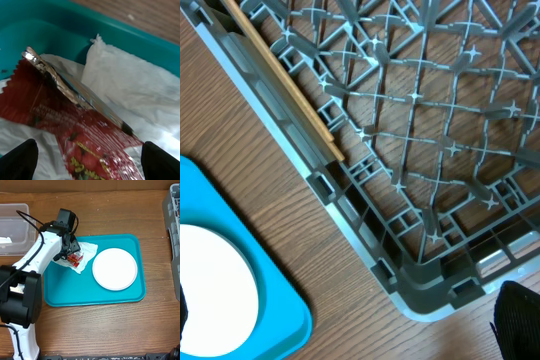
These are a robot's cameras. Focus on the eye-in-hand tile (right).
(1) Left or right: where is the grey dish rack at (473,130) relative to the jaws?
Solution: Right
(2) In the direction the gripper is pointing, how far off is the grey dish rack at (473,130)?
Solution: Roughly 25.5 cm
